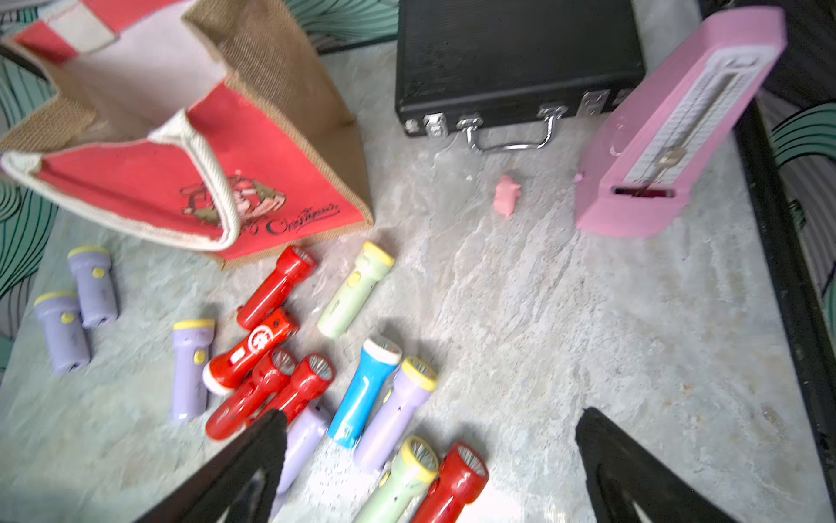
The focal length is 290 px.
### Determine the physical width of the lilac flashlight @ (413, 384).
3.6 centimetres wide.

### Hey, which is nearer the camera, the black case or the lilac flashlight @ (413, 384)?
The closer one is the lilac flashlight.

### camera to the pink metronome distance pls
About 24.9 centimetres.

